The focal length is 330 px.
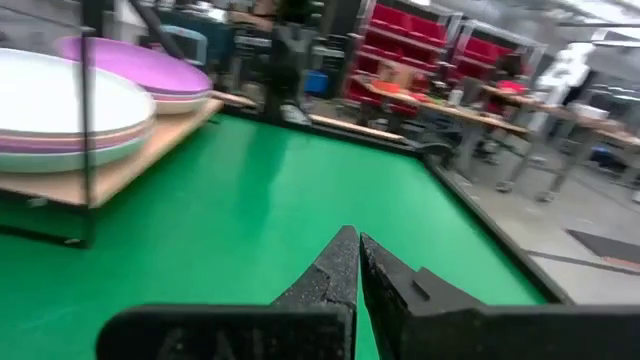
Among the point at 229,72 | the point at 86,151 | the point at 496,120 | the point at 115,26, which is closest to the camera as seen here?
the point at 86,151

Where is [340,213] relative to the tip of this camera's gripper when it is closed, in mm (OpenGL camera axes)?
(14, -24, -333)

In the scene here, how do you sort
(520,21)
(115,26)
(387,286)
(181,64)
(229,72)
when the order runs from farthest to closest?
(520,21) → (229,72) → (115,26) → (181,64) → (387,286)

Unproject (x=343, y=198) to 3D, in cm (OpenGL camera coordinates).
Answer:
(3.2, -2.4, -48.6)

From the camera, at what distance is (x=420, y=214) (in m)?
0.51

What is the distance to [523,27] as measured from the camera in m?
4.50

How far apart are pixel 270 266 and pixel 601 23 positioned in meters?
5.94

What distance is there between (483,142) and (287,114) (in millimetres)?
4000

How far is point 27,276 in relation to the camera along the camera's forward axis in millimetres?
233

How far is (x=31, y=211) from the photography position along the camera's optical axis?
28.4cm

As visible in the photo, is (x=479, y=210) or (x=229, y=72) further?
(x=229, y=72)

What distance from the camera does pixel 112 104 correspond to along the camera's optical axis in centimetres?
31.6

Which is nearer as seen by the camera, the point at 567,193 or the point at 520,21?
the point at 567,193

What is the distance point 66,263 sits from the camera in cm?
25.2

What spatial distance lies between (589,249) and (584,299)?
920 millimetres

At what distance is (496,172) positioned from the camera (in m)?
3.91

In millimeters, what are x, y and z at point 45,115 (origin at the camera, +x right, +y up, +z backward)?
(-227, 55, -262)

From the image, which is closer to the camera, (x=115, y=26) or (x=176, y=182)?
(x=176, y=182)

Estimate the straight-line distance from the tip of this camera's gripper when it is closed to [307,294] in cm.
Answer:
4.8

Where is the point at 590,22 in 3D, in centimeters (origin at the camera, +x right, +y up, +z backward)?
(365.4, 218.4, -435.6)

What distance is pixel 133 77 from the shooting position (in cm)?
47.0

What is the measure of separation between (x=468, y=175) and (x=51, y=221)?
3.76m

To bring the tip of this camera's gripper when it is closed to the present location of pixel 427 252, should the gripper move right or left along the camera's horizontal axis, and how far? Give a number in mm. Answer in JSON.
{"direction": "right", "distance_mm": 124}

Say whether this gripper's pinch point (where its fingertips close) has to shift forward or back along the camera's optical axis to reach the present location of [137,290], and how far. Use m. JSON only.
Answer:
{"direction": "forward", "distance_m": 0.138}

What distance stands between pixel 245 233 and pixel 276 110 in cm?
40.8

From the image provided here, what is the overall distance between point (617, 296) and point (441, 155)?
223.3 cm

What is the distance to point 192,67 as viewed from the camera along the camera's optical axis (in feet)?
1.76
